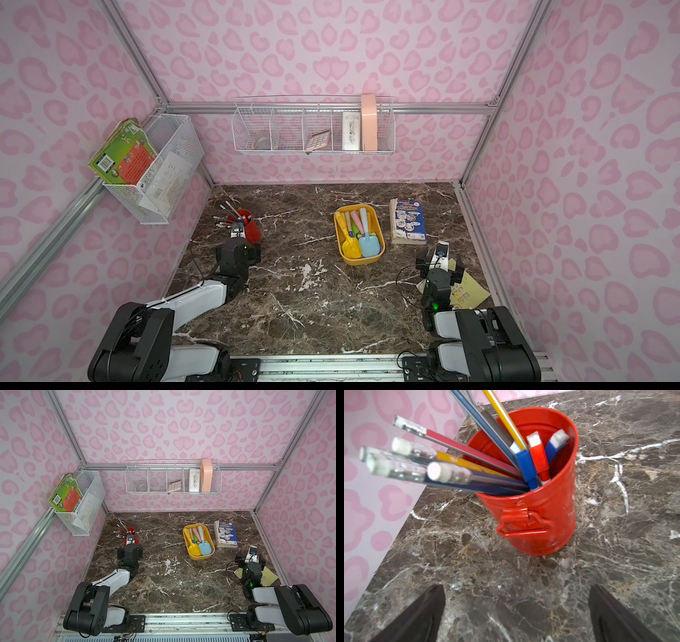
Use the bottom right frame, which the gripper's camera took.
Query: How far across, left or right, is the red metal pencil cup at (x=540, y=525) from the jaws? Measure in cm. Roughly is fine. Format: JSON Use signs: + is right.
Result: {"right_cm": 2}
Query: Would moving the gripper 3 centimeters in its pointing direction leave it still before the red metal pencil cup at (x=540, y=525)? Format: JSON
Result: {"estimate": true}
